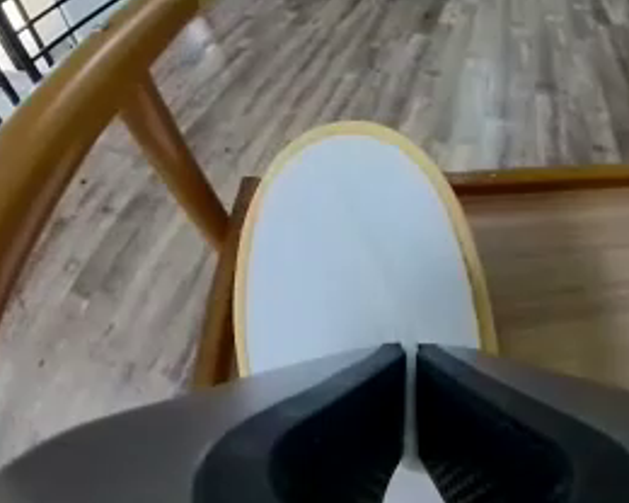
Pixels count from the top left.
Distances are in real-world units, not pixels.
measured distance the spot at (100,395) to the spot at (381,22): 187.5 cm
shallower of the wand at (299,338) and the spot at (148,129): no wand in view
